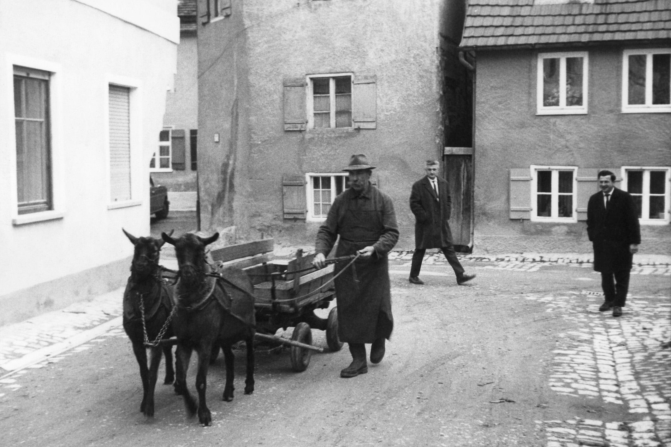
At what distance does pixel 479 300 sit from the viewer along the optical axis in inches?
505

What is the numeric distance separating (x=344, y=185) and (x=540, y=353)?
1147 cm

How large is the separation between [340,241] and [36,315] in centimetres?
487

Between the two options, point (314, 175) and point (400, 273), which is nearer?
point (400, 273)

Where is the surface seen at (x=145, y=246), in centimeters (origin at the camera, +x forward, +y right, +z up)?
(691, -153, -18)

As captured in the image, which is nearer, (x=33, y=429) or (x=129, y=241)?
(x=33, y=429)

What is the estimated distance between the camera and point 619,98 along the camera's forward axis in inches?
724

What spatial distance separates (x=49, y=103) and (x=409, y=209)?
31.5 ft

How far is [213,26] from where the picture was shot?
21625mm

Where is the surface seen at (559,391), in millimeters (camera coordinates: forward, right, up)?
(7836, 2038, -1532)

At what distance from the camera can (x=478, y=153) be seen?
19281mm

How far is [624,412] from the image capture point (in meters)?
7.34

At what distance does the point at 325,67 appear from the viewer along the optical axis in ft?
66.0

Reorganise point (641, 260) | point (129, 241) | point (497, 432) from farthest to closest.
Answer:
point (641, 260)
point (129, 241)
point (497, 432)

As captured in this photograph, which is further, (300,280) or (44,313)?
(44,313)

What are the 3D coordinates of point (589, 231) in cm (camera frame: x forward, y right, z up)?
(1181, 348, -11)

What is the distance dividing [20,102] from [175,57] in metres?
5.39

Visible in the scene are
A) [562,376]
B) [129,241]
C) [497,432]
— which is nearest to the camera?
[497,432]

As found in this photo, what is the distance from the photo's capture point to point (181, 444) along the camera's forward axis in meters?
6.31

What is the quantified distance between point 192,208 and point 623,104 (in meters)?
19.1

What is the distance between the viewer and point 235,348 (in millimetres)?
8805

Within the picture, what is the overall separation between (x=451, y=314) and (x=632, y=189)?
8.60 m

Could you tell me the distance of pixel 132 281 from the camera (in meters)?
7.07
